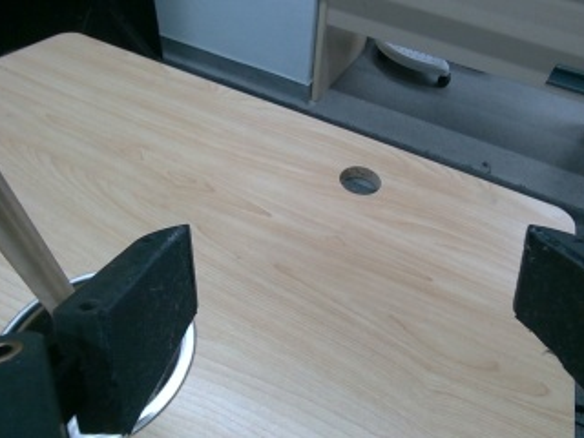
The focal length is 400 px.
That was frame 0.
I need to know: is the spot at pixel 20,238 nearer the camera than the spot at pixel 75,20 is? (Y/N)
Y.
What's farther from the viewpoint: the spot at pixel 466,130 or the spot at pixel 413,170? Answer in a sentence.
The farther one is the spot at pixel 466,130.
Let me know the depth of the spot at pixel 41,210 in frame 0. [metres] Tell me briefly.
Close to 0.412 m.
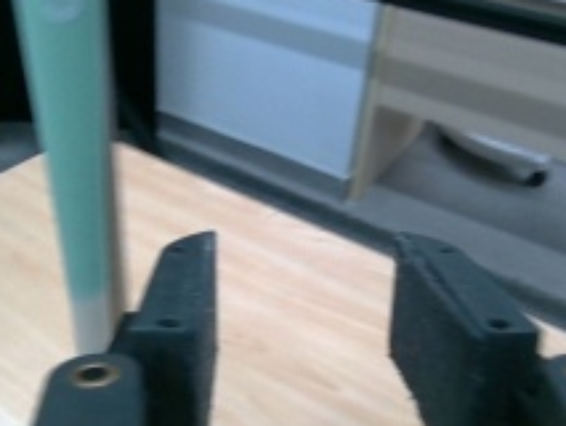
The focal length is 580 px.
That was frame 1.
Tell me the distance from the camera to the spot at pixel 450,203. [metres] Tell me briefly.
Estimated at 1.865 m.
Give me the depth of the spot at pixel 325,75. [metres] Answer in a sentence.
It's roughly 1.664 m from the lens.
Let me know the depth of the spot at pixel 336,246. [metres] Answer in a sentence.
It's about 0.632 m away.
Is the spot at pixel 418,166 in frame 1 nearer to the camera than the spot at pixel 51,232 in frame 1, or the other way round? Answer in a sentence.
That's the spot at pixel 51,232 in frame 1.
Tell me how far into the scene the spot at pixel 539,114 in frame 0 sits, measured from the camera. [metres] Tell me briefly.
Close to 1.766 m.
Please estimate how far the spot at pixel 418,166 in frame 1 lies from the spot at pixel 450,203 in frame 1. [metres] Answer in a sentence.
They're about 0.235 m apart.
